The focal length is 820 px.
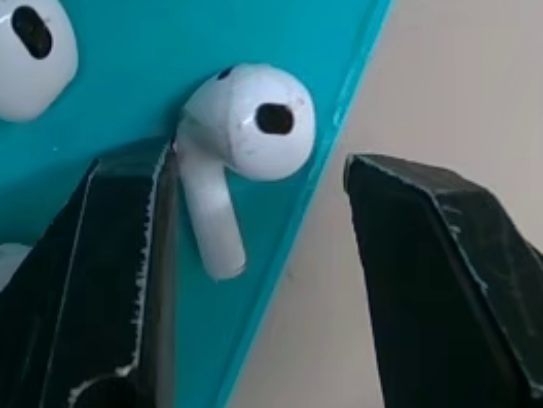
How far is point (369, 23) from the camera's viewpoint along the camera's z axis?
11.8 cm

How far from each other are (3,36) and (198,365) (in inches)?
2.38

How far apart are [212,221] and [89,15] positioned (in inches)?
1.27

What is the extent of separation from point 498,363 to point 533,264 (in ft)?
0.039

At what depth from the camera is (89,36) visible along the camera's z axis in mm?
103

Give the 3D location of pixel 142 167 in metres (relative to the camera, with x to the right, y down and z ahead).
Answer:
(-0.014, -0.004, 0.086)

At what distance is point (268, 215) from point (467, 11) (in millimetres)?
43

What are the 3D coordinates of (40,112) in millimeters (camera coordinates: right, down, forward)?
(-28, -11, 96)

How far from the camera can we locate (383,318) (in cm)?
9.0

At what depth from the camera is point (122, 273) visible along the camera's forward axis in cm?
6.9

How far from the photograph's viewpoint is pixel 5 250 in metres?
0.099

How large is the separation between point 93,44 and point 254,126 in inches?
0.94

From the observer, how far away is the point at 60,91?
0.096m

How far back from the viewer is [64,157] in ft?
0.347

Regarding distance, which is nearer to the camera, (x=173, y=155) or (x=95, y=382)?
(x=95, y=382)

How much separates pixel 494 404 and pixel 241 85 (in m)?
0.050

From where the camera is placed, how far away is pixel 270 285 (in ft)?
0.415

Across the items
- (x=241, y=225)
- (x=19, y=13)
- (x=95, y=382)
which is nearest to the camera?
(x=95, y=382)

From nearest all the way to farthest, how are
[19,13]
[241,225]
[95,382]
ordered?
[95,382] < [19,13] < [241,225]

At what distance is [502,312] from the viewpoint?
69mm

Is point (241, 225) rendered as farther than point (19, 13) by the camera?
Yes

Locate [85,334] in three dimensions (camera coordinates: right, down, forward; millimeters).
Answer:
(-15, 10, 64)

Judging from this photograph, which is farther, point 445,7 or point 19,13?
point 445,7
